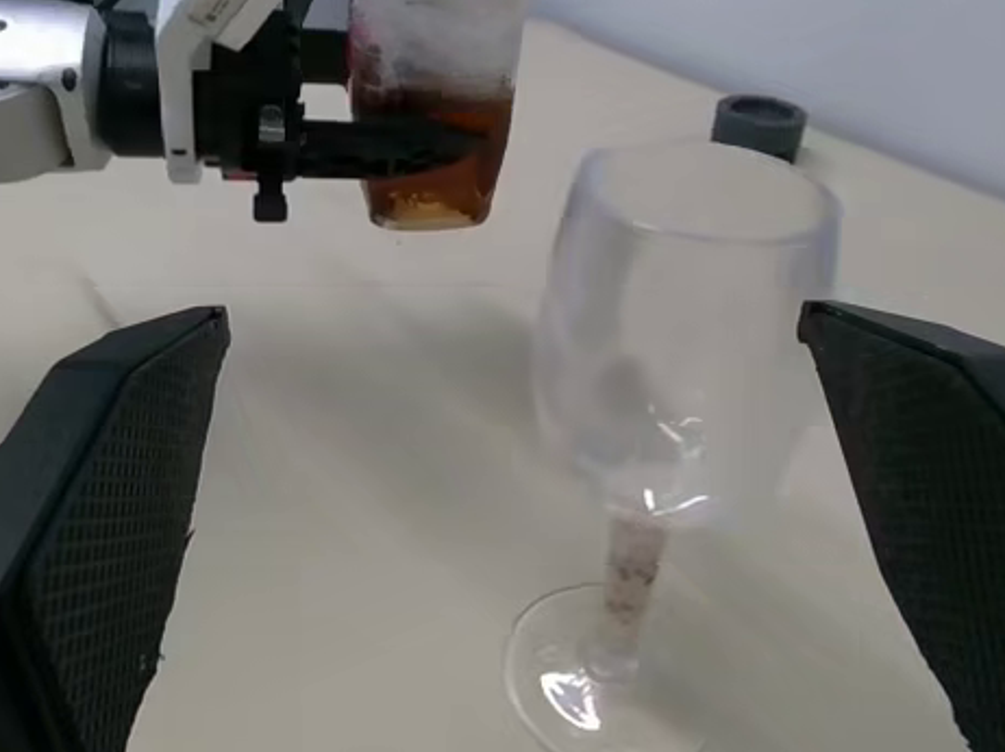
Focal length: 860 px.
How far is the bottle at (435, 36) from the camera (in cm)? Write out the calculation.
Real size ≈ 5.7 cm
Edges: (351, 36), (520, 36)
Apparent size = 520 − 351 = 169 px
Depth = focal length × real size / apparent size = 860 × 5.7 / 169 = 29.0 cm
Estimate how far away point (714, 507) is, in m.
0.210
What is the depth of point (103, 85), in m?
0.291
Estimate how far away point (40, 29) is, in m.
0.287
